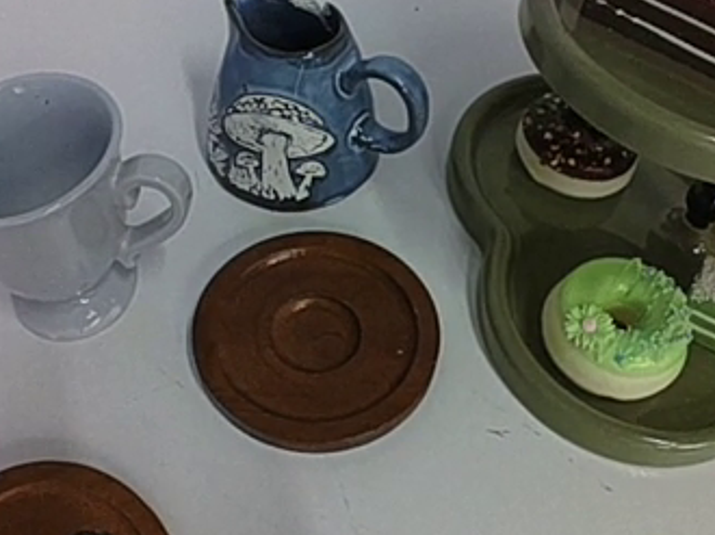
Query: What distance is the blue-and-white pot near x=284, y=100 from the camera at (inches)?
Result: 13.2 in
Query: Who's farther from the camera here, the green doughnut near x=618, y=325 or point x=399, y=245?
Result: Point x=399, y=245
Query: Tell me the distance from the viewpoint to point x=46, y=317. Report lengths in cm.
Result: 32.3 cm
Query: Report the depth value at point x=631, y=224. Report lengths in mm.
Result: 375 mm
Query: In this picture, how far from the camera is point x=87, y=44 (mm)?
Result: 458 mm
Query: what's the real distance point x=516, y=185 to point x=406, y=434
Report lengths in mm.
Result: 153 mm
